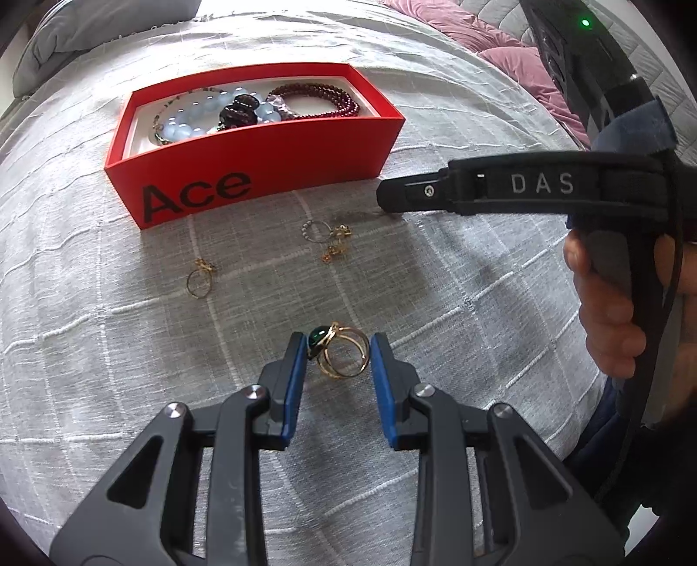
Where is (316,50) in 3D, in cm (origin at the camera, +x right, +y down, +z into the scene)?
(-3.0, -32.5, 28.9)

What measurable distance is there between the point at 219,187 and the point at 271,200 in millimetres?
35

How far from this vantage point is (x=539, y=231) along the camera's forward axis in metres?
0.213

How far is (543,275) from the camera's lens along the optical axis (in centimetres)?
18.8

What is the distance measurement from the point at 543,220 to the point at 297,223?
0.845 feet

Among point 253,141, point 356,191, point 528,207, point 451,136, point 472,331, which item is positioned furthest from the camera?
point 451,136

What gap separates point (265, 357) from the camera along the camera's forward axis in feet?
0.416

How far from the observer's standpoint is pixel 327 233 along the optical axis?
0.530ft

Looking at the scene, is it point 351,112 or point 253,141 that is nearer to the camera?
point 253,141

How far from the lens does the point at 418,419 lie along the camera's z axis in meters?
0.069

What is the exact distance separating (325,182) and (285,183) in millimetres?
28

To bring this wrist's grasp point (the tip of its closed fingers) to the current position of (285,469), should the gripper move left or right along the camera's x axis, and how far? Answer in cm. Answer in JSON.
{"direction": "left", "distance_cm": 2.5}

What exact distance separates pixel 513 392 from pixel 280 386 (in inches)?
6.19

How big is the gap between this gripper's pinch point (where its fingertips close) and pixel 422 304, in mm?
60

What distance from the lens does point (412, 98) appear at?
0.882 ft

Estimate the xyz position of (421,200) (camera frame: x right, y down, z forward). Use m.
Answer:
(0.039, -0.034, 0.117)

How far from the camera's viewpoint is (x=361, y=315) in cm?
14.7

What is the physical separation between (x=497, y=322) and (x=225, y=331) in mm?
170

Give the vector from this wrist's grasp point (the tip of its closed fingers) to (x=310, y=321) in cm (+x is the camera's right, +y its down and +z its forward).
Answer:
(-1.4, -1.0, 0.9)

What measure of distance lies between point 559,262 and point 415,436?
0.251 m

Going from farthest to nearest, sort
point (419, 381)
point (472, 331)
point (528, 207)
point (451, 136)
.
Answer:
point (451, 136) > point (472, 331) > point (419, 381) > point (528, 207)

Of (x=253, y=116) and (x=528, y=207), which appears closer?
(x=528, y=207)

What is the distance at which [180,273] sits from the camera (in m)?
0.133

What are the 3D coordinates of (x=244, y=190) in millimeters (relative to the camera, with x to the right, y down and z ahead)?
(-57, -52, 153)

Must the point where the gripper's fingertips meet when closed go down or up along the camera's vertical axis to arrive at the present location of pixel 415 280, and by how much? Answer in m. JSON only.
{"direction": "up", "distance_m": 0.031}

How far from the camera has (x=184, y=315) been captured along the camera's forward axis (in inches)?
4.94

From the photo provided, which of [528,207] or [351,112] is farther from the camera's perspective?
[351,112]
